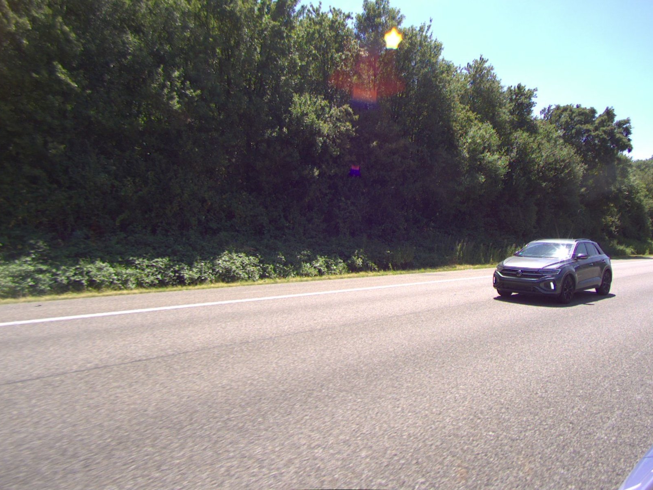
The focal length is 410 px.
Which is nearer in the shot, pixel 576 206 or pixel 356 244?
pixel 356 244

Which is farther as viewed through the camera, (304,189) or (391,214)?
(391,214)

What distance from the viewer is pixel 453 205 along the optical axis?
27.9 meters

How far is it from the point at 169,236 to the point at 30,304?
7288 millimetres

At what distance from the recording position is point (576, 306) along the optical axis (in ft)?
29.0

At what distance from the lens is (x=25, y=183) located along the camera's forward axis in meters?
14.0

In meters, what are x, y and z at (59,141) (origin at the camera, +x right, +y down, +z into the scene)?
(-9.46, -3.53, 14.75)

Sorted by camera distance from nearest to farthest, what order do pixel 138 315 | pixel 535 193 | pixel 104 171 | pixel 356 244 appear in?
pixel 138 315 < pixel 104 171 < pixel 356 244 < pixel 535 193

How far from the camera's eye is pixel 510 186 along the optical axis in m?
33.6

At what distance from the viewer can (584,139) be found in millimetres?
40294

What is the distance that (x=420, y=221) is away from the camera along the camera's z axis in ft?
91.5

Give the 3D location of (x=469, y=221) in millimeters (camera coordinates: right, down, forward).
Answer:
(11533, -1836, 32101)

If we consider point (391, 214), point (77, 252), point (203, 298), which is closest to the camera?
point (203, 298)

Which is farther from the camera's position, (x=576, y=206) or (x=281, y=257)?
(x=576, y=206)

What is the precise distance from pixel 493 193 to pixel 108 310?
31.5 m

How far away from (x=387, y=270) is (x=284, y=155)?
8605mm

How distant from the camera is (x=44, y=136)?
14497mm

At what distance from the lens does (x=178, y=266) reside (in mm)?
14521

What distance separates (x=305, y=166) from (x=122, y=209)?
8.85m

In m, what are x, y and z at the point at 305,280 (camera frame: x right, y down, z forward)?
(-0.75, 1.22, 14.75)

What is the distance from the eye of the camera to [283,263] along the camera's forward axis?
17269 millimetres

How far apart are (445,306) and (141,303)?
6789 millimetres

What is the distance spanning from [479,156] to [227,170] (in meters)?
18.4
